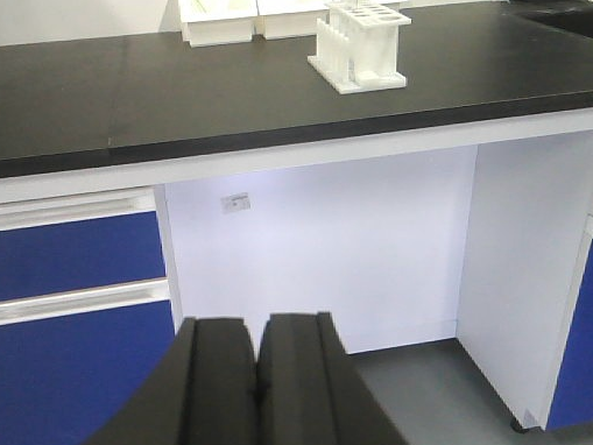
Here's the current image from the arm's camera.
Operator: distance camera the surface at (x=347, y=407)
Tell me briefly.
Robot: The surface at (x=347, y=407) sits 0.087 metres from the camera.
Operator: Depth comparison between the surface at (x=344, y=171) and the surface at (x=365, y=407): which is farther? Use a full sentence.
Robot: Comparing the surface at (x=344, y=171) with the surface at (x=365, y=407), the object at greater depth is the surface at (x=344, y=171).
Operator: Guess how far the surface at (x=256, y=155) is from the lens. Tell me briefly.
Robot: The depth at the surface at (x=256, y=155) is 0.752 metres.
